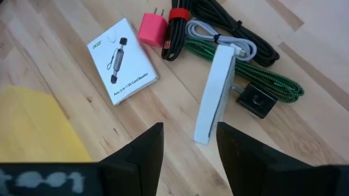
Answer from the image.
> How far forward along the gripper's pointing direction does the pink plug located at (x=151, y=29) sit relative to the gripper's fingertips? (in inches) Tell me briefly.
About 7.1 inches.
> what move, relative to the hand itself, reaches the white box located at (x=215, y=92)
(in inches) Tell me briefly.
About 0.9 inches right, 0.4 inches up and 1.8 inches forward.
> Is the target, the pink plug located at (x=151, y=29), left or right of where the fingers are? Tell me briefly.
Left, as far as I can tell.
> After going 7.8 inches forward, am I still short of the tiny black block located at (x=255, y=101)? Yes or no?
no
